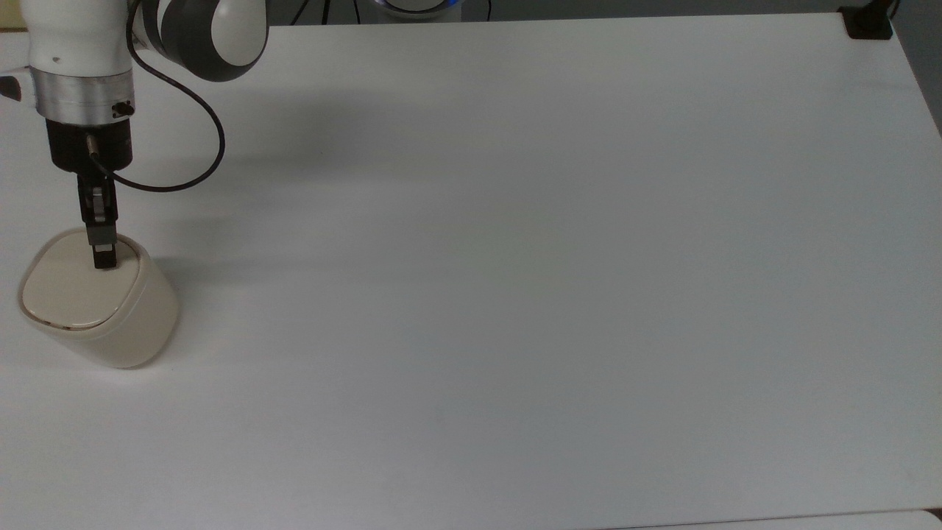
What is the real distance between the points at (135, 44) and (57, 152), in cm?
13.1
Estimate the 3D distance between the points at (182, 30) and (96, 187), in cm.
19.2
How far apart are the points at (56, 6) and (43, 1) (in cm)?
1.1
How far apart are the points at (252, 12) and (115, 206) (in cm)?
26.1
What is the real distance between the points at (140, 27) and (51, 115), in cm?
11.8
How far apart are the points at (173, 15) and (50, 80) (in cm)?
12.8
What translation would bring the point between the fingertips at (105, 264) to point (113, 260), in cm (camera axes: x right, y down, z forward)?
1.2, -0.4, -0.5
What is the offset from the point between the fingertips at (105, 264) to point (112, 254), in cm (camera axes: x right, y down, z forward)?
1.3, -1.2, -1.0
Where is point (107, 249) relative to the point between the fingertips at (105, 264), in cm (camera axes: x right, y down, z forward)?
1.4, -1.6, -2.2
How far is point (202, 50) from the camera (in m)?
0.607
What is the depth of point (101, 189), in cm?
67.0
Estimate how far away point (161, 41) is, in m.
0.625
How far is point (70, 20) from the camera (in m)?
0.576
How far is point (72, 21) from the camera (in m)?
0.577
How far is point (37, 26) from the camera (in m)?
0.579
